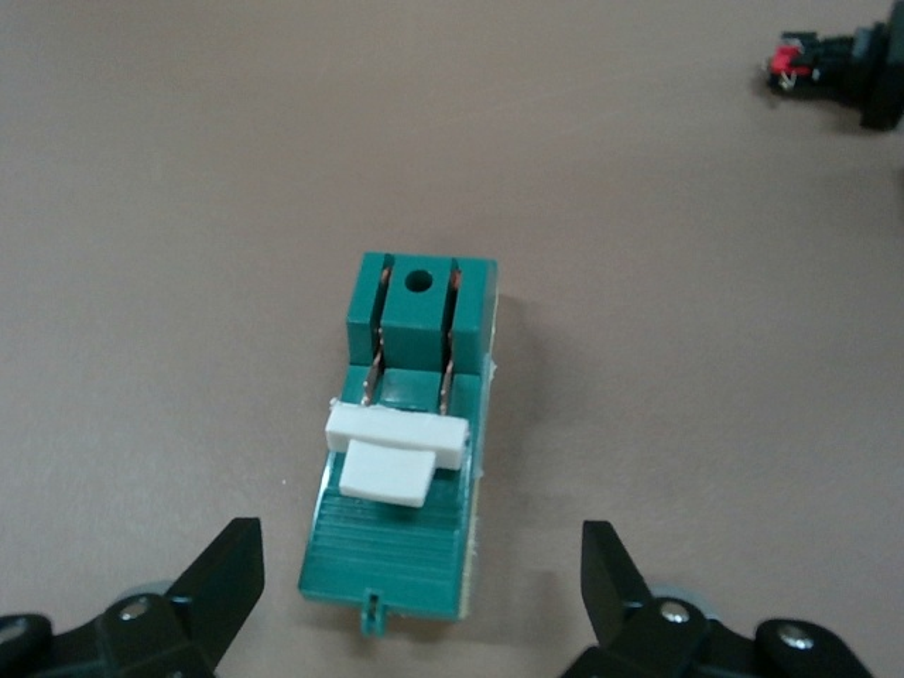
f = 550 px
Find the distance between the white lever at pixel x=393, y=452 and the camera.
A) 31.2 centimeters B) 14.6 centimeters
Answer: B
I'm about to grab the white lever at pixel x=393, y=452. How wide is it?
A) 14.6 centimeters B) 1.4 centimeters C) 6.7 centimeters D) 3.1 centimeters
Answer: B
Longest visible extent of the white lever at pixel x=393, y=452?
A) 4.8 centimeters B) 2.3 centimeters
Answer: B
